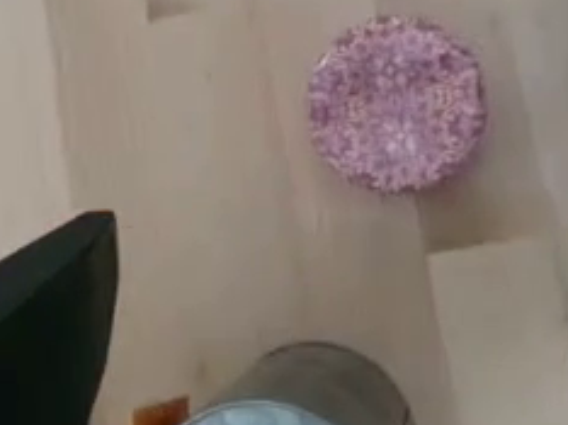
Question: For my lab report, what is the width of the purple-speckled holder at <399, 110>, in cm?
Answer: 6 cm.

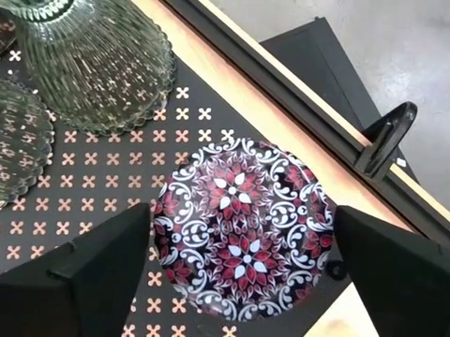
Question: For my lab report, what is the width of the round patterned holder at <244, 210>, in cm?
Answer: 6 cm.

